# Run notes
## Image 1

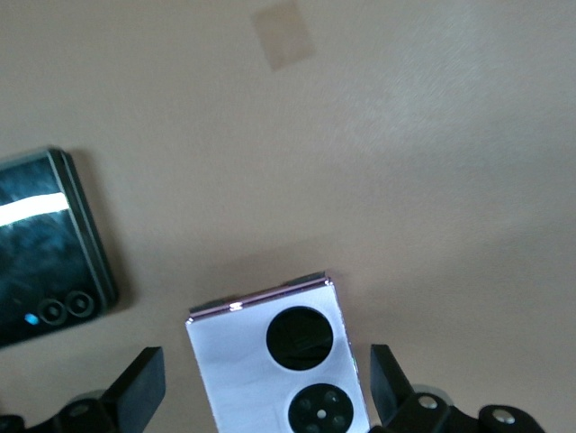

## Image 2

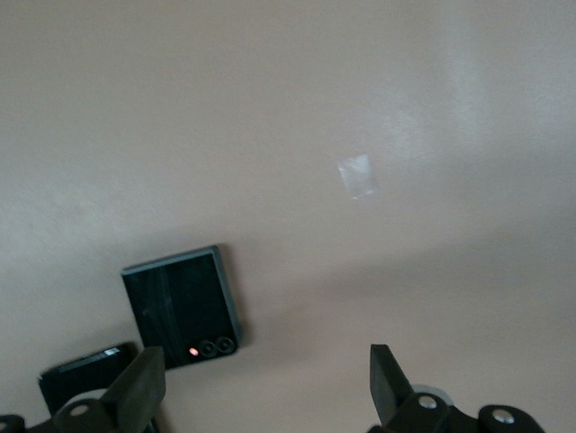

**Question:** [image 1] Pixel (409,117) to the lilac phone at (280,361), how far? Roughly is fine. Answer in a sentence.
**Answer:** Taking depth into account, pixel (409,117) and the lilac phone at (280,361) are 5 inches apart.

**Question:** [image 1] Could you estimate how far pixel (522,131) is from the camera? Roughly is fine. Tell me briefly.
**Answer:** The z-distance from the camera to pixel (522,131) is 7 inches.

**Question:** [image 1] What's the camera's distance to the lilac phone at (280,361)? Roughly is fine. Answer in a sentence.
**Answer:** Measured from the camera, the lilac phone at (280,361) is 7 inches away.

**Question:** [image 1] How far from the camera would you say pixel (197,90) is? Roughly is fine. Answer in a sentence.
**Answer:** From where the picture was taken, pixel (197,90) is about 7 inches away.

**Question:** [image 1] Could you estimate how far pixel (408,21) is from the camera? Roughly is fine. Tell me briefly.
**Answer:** The depth of pixel (408,21) is 7 inches.

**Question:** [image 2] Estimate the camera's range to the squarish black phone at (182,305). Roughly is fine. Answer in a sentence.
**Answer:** The squarish black phone at (182,305) is at a depth of 10 inches.

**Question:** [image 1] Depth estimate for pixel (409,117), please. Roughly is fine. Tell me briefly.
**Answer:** Pixel (409,117) sits 7 inches from the camera.

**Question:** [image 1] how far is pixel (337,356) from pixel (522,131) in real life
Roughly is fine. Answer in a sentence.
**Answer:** Taking depth into account, pixel (522,131) and pixel (337,356) are 6 inches apart.

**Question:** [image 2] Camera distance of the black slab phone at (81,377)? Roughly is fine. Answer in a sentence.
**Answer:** From where the picture was taken, the black slab phone at (81,377) is about 10 inches away.

